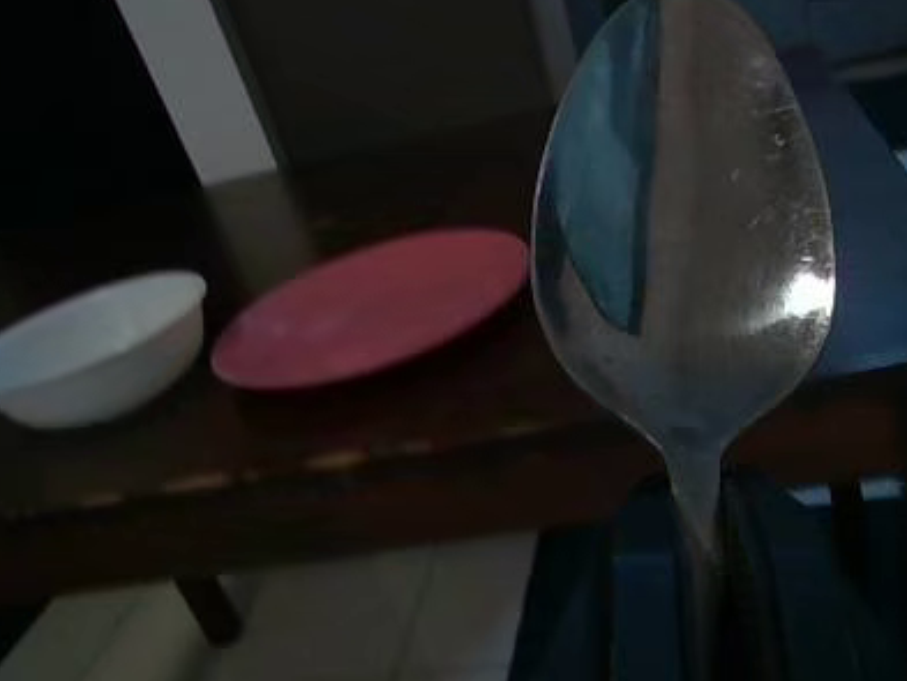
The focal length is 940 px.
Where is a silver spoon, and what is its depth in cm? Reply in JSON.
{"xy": [725, 268], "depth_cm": 11.1}
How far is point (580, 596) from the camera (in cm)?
8.4
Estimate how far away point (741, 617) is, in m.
0.08
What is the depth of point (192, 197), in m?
1.03
